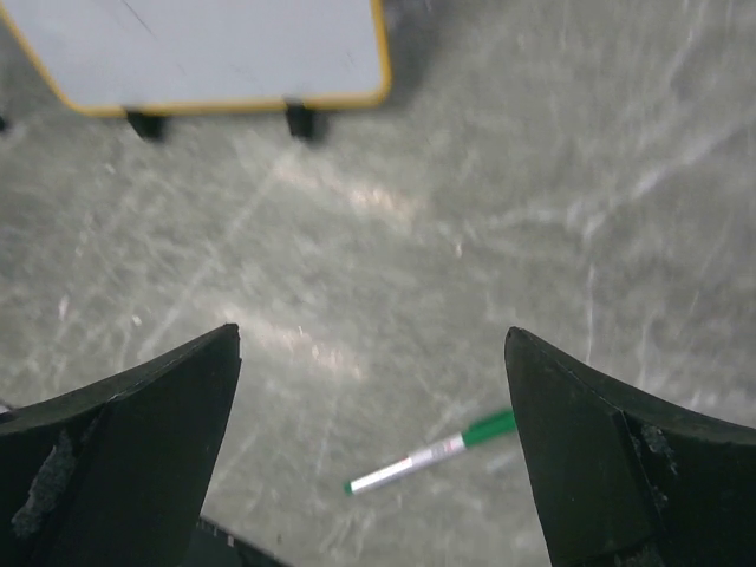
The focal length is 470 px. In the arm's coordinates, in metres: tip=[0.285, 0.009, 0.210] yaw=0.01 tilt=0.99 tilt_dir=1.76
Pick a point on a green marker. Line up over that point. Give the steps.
Green marker: pixel (497, 424)
Spot straight below the gripper: (455, 330)
Offset right in the image ~ 0.028 m
Offset up in the image ~ -0.065 m
Image right, in the arm's axes = (cos(yaw), sin(yaw)) = (cos(0.01), sin(0.01)) = (1.000, 0.010)
Image up, in the arm's axes = (-sin(yaw), cos(yaw)) = (-0.010, 1.000)
Move = offset right * image right + offset up * image up = 0.028 * (1.000, 0.010) + (-0.065) * (-0.010, 1.000) = (0.029, -0.065) m
Target = tip + move = (0.285, 0.009) + (0.029, -0.065) = (0.314, -0.056) m
Length of the move = sqrt(0.029**2 + (-0.065)**2) = 0.071 m
Lined up before moving (within 0.02 m)? 0.071 >= 0.02, so no
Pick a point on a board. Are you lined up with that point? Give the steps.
Board: pixel (111, 56)
Spot straight below the gripper: (455, 330)
Offset right in the image ~ -0.252 m
Offset up in the image ~ 0.211 m
Image right, in the arm's axes = (cos(yaw), sin(yaw)) = (cos(0.01), sin(0.01)) = (1.000, 0.010)
Image up, in the arm's axes = (-sin(yaw), cos(yaw)) = (-0.010, 1.000)
Move = offset right * image right + offset up * image up = -0.252 * (1.000, 0.010) + 0.211 * (-0.010, 1.000) = (-0.254, 0.208) m
Target = tip + move = (0.285, 0.009) + (-0.254, 0.208) = (0.031, 0.217) m
Length of the move = sqrt((-0.254)**2 + 0.208**2) = 0.328 m
Lined up (within 0.02 m)? 0.328 >= 0.02, so no
